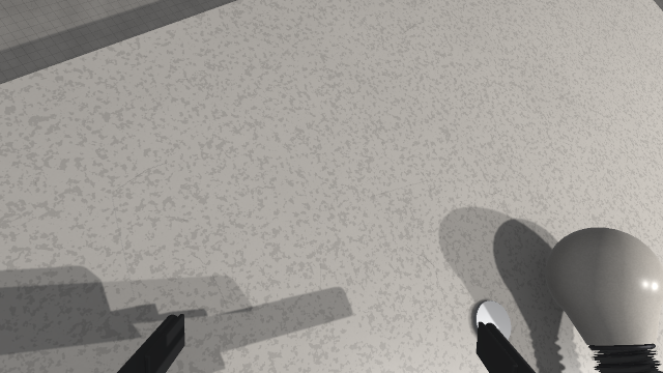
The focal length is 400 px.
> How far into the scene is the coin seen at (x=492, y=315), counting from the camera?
18.4 cm.
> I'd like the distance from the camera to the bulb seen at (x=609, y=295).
16.8 cm.
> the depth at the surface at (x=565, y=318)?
20.2 cm.
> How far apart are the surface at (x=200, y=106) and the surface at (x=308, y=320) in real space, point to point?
9.8 cm.
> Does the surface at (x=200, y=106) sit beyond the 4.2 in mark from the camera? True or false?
True.
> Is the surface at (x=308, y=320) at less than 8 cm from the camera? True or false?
False.
